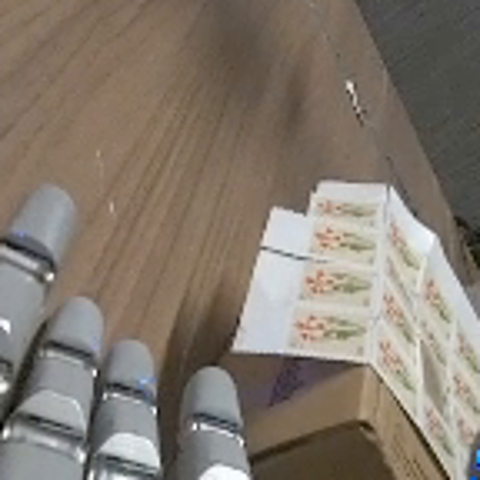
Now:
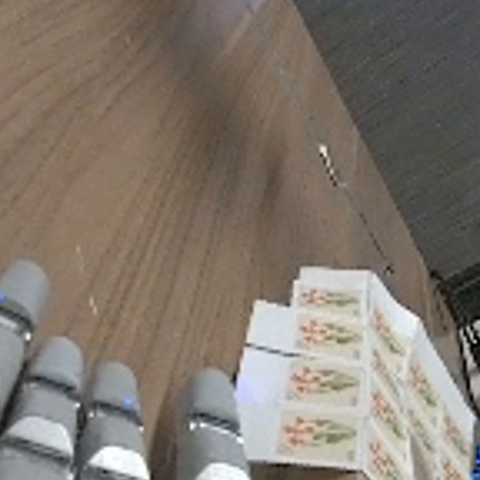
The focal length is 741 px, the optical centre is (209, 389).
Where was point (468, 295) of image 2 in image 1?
out of view
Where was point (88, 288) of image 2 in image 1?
[107, 192]
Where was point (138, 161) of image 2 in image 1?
[160, 76]
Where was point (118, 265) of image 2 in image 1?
[137, 173]
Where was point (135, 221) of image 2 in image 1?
[155, 134]
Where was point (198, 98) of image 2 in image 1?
[222, 21]
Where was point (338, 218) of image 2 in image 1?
[362, 155]
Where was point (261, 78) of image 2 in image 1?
[288, 8]
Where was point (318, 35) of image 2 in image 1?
out of view
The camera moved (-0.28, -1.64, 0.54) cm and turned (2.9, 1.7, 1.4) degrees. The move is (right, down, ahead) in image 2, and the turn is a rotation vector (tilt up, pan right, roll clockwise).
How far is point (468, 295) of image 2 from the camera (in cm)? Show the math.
In image 1: out of view, so can't triangulate
Depth by eye ≈ 99.9 cm
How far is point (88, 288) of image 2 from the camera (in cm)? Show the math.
In image 1: (107, 192)
Lens distortion: small, but non-square pixels can throw off triangulation
Depth by eye ≈ 24.2 cm
